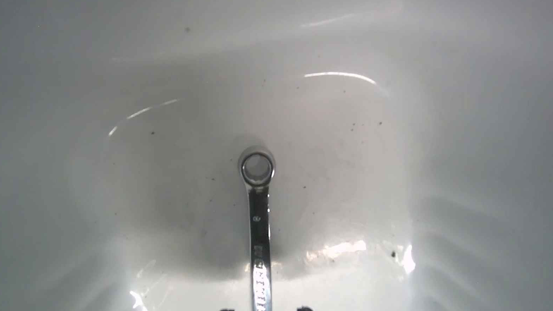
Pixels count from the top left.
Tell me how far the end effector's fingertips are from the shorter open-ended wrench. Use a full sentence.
From the end effector fingertips to the shorter open-ended wrench it is 5.5 cm.

